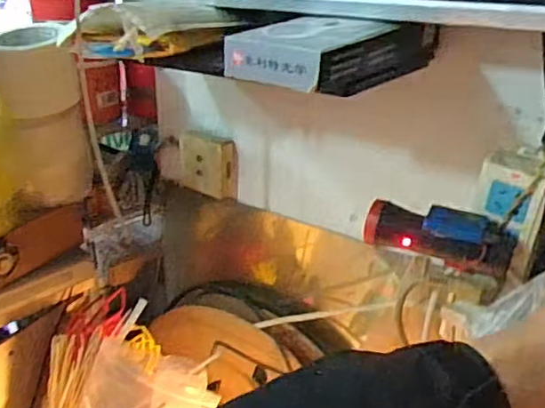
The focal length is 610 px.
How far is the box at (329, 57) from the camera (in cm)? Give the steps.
Edge pixels: (224, 44), (432, 60)
Actual span ≈ 18.5 cm
Span in pixels = √((432 - 224)² + (60 - 44)²) = 209 px
Depth = focal length × actual span / span in pixels = 610 × 18.5 / 209 = 54.0 cm
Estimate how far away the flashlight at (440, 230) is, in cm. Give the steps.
Edge pixels: (367, 214), (514, 249)
Actual span ≈ 14.1 cm
Span in pixels = √((514 - 367)² + (249 - 214)²) = 151 px
Depth = focal length × actual span / span in pixels = 610 × 14.1 / 151 = 57.0 cm
